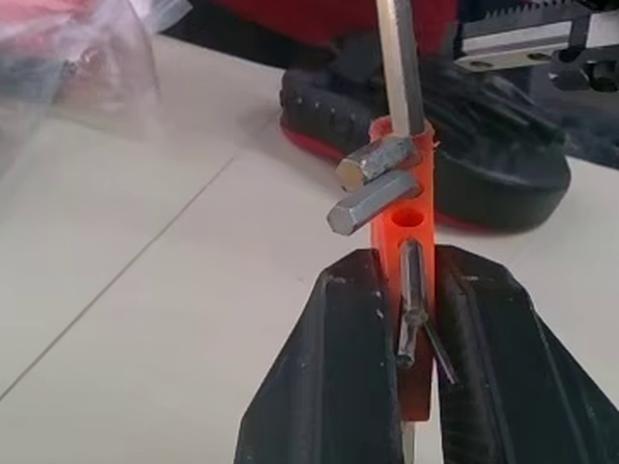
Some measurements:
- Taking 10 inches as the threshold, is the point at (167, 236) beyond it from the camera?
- Yes
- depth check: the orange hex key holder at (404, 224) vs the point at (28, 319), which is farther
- The point at (28, 319)
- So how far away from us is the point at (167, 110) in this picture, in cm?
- 53.6 centimeters
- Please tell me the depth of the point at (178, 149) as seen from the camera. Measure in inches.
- 19.0 inches
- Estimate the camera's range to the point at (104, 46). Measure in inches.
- 19.5 inches
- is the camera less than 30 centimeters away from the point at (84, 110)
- No
